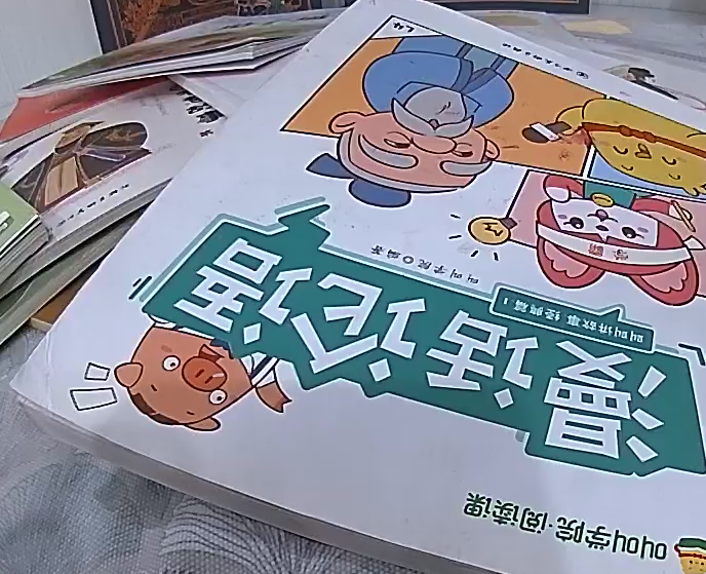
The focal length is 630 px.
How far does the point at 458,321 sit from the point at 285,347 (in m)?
0.039

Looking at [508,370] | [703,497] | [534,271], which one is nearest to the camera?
[703,497]

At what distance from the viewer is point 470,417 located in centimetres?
12.4

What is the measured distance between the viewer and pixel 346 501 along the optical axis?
11.4 centimetres

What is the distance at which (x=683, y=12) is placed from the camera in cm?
50.0

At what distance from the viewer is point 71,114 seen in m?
0.314

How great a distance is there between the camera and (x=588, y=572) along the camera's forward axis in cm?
9.7

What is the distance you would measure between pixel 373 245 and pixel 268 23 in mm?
295

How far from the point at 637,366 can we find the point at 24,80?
0.624 meters

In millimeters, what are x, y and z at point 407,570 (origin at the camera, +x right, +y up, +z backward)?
(9, -53, -111)

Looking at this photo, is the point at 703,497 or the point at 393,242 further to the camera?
the point at 393,242

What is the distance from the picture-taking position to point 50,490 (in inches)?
5.59

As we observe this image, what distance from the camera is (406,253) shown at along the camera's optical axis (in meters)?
0.159

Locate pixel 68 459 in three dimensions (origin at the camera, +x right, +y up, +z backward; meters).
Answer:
(-0.075, -0.039, -0.149)

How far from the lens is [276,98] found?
0.661ft

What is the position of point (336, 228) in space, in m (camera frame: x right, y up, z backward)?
(-0.005, 0.015, -0.165)

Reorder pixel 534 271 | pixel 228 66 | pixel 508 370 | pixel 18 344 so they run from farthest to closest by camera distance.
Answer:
pixel 228 66, pixel 18 344, pixel 534 271, pixel 508 370

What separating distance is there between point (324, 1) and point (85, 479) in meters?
0.477

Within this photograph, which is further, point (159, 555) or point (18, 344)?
point (18, 344)

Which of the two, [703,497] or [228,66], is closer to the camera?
[703,497]

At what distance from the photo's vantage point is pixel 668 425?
4.64 inches

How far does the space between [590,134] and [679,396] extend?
0.111 metres

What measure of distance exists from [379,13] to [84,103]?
177 millimetres
